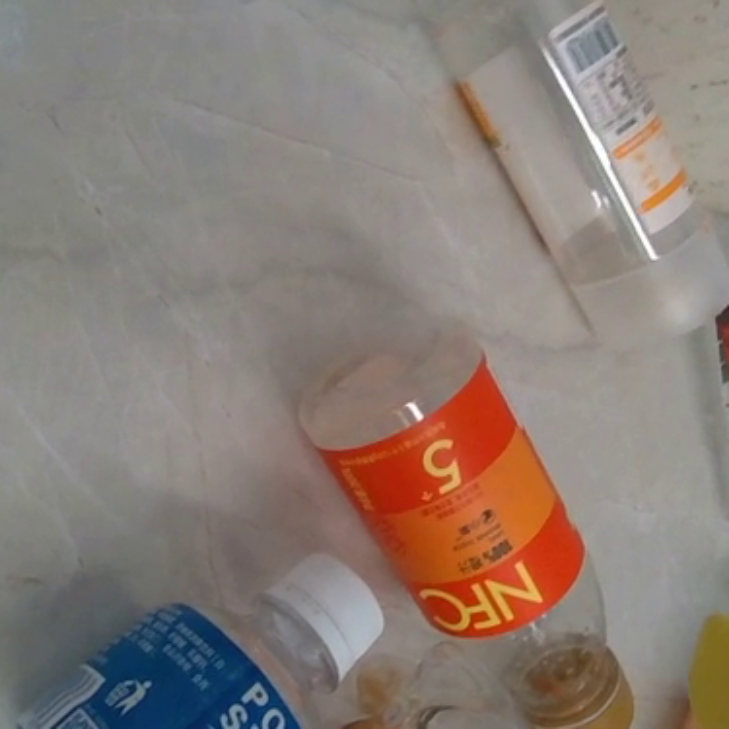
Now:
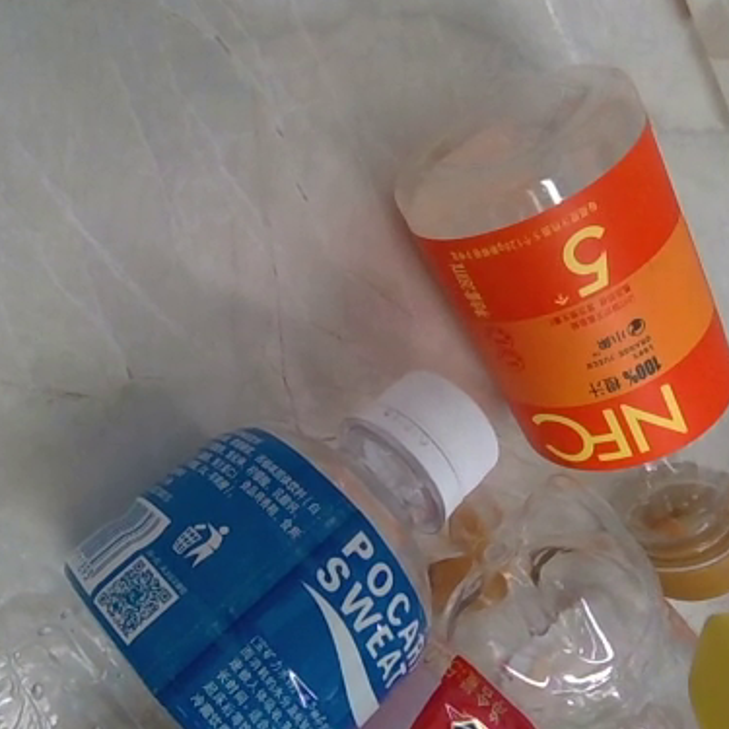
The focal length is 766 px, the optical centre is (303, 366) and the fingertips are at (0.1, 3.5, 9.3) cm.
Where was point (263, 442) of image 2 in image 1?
[183, 613]
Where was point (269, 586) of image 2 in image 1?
out of view
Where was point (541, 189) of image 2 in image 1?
[407, 410]
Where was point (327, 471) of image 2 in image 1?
[235, 636]
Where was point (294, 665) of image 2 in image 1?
out of view
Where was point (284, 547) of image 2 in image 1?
[194, 697]
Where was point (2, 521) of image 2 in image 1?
out of view
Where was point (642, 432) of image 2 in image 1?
[506, 603]
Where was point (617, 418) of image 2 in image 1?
[484, 592]
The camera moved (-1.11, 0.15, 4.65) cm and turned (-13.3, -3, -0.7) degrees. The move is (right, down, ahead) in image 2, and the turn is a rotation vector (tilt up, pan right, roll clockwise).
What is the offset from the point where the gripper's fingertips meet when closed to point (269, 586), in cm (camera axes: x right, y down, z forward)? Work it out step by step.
In image 1: out of view, so can't triangulate
Depth ≈ 12.9 cm
Right of the camera = (x − centre x) × depth / focal length = (269 − 303) × 12.9 / 766 = -0.6 cm
Down from the camera = (y − centre y) × depth / focal length = (586 − 366) × 12.9 / 766 = 3.7 cm
From the fingertips = (right, down, depth) − fingertips = (-0.6, 3.7, 12.9) − (0.1, 3.5, 9.3) = (-0.7, 0.2, 3.6) cm
Would closing now pinch that exact spot? no
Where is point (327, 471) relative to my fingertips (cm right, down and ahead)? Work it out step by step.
In image 1: (235, 636)
Lens distortion: small
Without the rotation = (235, 636) rotated by (13.3, 3, 0.7) degrees = (276, 447)
Parallax in x = 276 − 327 = -51 px
Pixels from centre = 276 − 303 = -27 px
Depth = (focal length × move right − pixels from centre × move ahead) / parallax = (766 × (-1.11) − (-27) × 4.65) / (-51) = (-850.26 − (-125.55)) / (-51) = -724.71 / (-51) = 14.2 cm
Right of the camera = (x − centre x) × depth / focal length = (327 − 303) × 14.2 / 766 = 0.4 cm
Down from the camera = (y − centre y) × depth / focal length = (471 − 366) × 14.2 / 766 = 1.9 cm
From the fingertips = (right, down, depth) − fingertips = (0.4, 1.9, 14.2) − (0.1, 3.5, 9.3) = (0.3, -1.6, 4.9) cm
Would closing now pinch that exact spot? no
